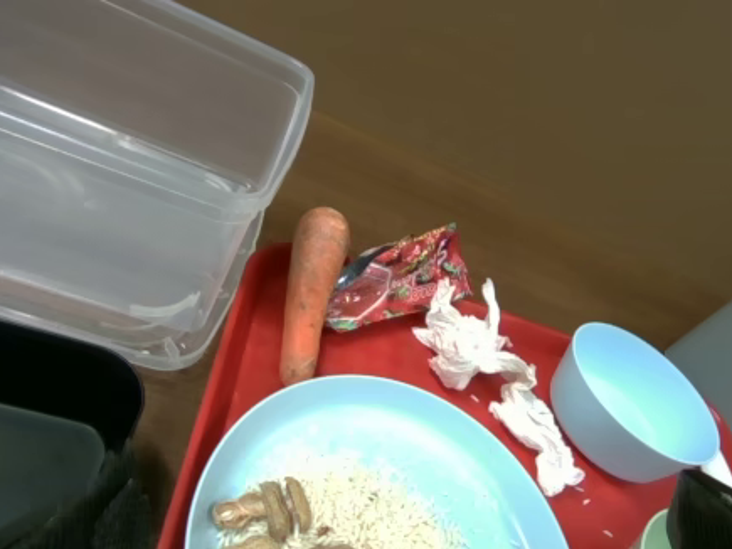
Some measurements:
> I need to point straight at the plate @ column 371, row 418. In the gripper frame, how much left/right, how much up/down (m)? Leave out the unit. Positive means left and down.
0.020, 0.112
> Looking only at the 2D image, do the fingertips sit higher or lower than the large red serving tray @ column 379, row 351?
Lower.
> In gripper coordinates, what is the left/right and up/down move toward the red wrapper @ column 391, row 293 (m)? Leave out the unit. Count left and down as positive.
0.012, 0.086
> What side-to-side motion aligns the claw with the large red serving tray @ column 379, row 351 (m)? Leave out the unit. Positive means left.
0.018
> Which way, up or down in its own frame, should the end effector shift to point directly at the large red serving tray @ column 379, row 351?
down
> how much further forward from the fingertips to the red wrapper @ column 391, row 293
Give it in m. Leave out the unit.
0.269
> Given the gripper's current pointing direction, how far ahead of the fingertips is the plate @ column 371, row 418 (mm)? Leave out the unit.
166
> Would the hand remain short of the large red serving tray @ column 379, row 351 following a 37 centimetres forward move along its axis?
No.
